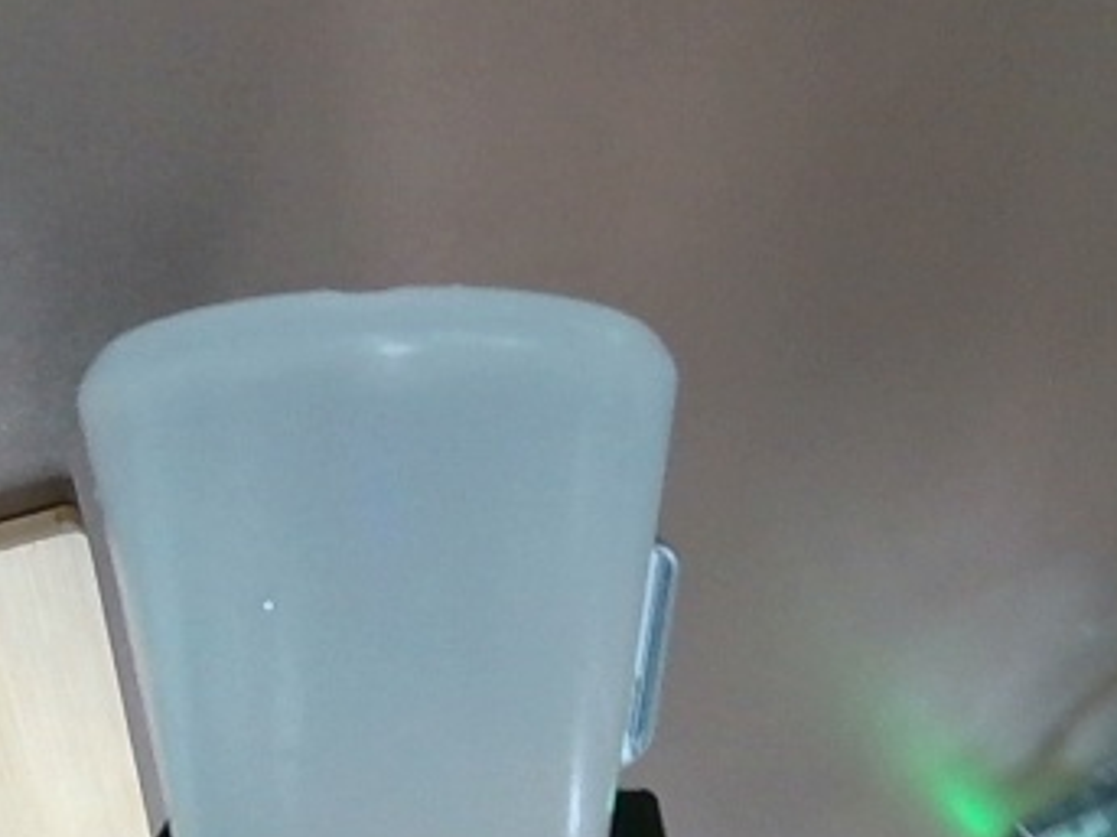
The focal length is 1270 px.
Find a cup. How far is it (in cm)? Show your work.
Location: (379, 499)
Edges: (151, 727), (626, 727)
Span in pixels = 626 - 151 = 475 px
Actual span ≈ 4.8 cm
Depth = focal length · actual span / span in pixels = 1270 · 4.8 / 475 = 12.8 cm
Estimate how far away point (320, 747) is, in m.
0.121
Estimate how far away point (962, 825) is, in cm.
95.9
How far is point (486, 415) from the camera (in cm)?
11.9
